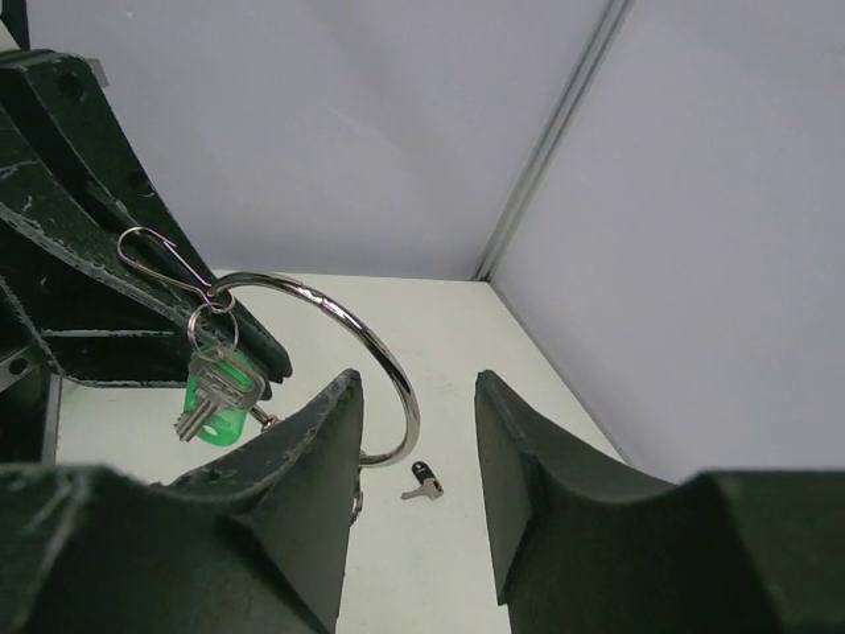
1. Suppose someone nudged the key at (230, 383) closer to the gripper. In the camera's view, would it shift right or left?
right
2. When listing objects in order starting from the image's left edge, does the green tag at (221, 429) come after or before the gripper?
before
